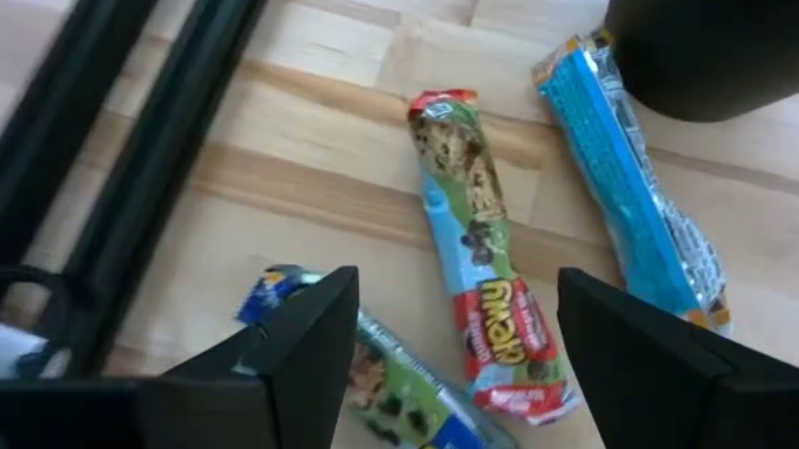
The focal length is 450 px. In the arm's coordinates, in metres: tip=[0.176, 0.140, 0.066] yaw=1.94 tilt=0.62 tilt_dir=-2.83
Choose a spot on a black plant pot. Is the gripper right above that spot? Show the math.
Black plant pot: at (729, 26)
Going straight down, the gripper lands at: (436, 302)
Gap right in the image ≈ 0.080 m
Gap up in the image ≈ 0.074 m
Image right, in the arm's axes = (cos(yaw), sin(yaw)) = (cos(1.94), sin(1.94)) = (-0.361, 0.933)
Image up, in the arm's axes = (-sin(yaw), cos(yaw)) = (-0.933, -0.361)
Move = gap right · image right + gap up · image up = 0.080 · (-0.361, 0.933) + 0.074 · (-0.933, -0.361) = (-0.098, 0.048) m
New position = tip + move = (0.176, 0.140) + (-0.098, 0.048) = (0.078, 0.188) m
Distance to move = √((-0.098)² + 0.048²) = 0.109 m
Lined up (within 0.02 m)? 0.109 ≥ 0.02, so no
